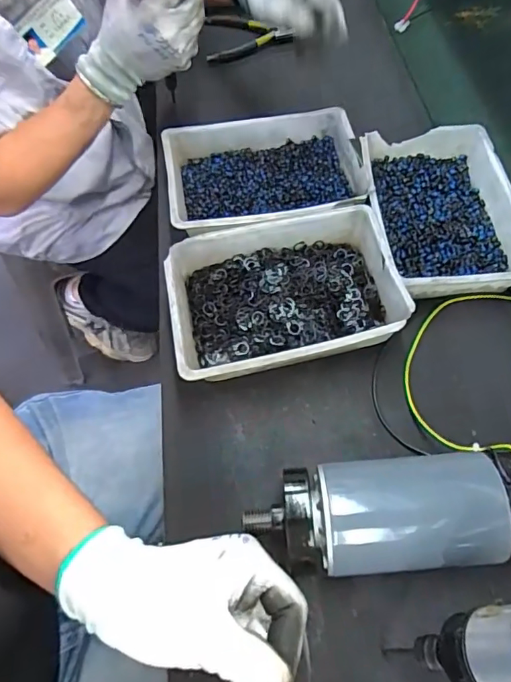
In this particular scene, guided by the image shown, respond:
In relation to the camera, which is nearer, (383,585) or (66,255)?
(383,585)

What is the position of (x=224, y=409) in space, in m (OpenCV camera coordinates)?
(-0.026, 0.056, 0.433)

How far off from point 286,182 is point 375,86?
0.339 metres

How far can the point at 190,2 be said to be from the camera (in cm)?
45.5

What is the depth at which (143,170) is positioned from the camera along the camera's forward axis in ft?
2.559

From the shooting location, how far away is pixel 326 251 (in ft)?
1.591

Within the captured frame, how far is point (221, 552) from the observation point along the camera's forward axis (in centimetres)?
32.5

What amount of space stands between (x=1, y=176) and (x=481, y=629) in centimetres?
58.6

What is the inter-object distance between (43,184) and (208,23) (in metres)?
0.374

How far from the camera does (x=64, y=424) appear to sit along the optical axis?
1.933 ft

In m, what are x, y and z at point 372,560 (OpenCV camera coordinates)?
(0.080, 0.146, 0.344)

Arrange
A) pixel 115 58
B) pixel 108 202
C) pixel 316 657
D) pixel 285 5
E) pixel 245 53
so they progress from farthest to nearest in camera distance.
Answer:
pixel 108 202
pixel 245 53
pixel 115 58
pixel 285 5
pixel 316 657

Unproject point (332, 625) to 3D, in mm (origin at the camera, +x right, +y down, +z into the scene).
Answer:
(56, 199, 367)

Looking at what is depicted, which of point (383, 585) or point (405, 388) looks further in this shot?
point (405, 388)

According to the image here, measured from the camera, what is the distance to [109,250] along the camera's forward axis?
0.794 m

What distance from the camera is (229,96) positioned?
0.734m

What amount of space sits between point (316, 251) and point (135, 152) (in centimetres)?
44.7

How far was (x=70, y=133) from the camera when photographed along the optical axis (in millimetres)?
534

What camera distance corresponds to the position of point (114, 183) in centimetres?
76.4

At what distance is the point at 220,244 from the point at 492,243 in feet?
0.910

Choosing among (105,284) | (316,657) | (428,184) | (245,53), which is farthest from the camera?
(105,284)

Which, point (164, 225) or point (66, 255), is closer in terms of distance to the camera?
point (164, 225)

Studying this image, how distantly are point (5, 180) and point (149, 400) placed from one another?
0.970 feet
